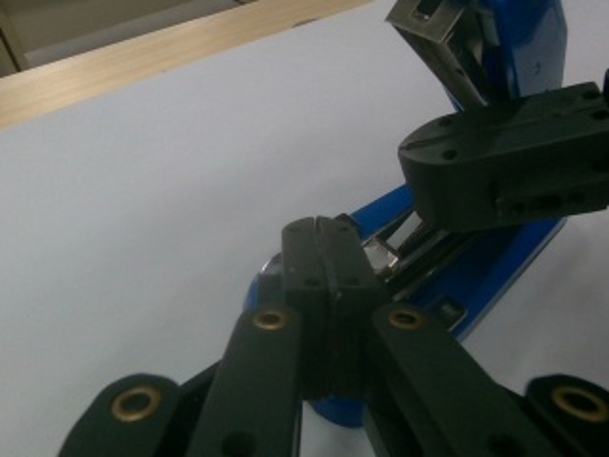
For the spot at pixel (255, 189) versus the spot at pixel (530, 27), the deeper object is the spot at pixel (255, 189).
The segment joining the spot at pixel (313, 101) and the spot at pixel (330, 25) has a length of 10.0 cm.
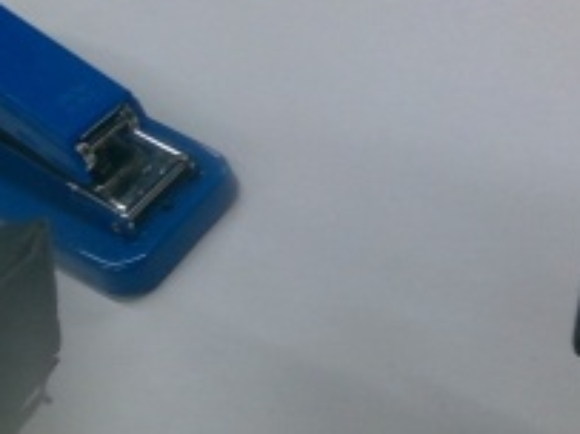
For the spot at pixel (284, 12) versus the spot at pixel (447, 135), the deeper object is the spot at pixel (284, 12).
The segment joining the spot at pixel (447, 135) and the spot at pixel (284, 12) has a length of 8.8 cm.
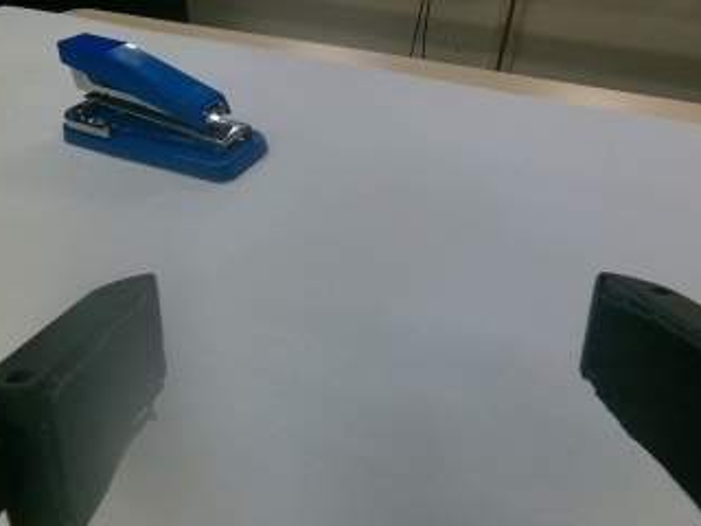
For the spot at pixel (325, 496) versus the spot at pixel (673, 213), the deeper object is the spot at pixel (673, 213).
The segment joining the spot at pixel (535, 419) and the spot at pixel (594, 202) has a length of 14.5 cm.
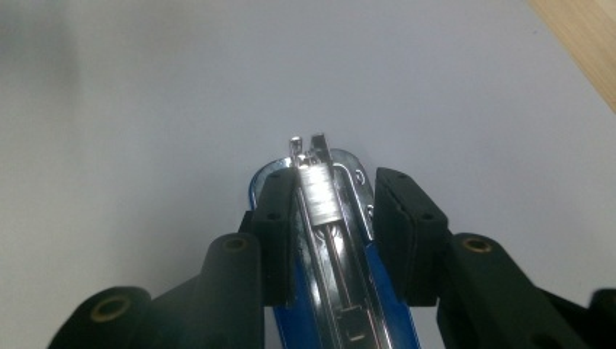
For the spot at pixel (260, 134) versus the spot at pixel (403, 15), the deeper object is the spot at pixel (403, 15).
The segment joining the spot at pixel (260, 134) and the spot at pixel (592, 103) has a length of 19.1 cm.
